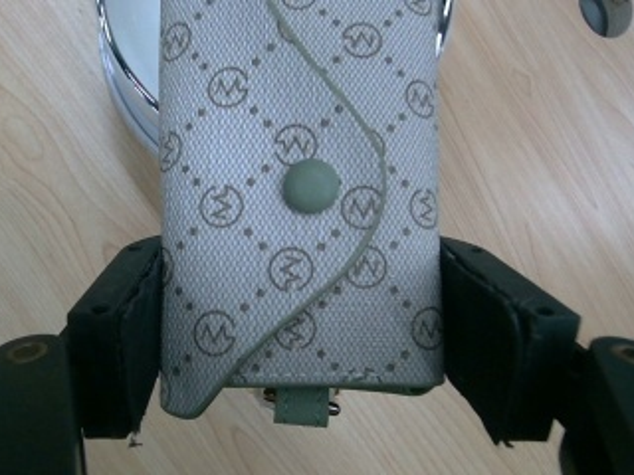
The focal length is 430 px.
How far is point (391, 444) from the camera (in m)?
0.248
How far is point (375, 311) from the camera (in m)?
0.082
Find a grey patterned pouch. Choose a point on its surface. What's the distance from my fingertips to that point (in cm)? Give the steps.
Where the fingertips would meet: pixel (294, 262), depth ≈ 11.2 cm
Grey patterned pouch: pixel (298, 78), depth ≈ 8.4 cm
Forward = object depth − fingertip depth = 8.4 − 11.2 = -2.8 cm
Right of the fingertips ≈ -0.2 cm
Down from the fingertips ≈ -3.8 cm
Distance = √(forward² + right² + down²) = √((-2.8)² + (-0.2)² + (-3.8)²) = 4.7 cm
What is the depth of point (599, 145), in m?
0.300
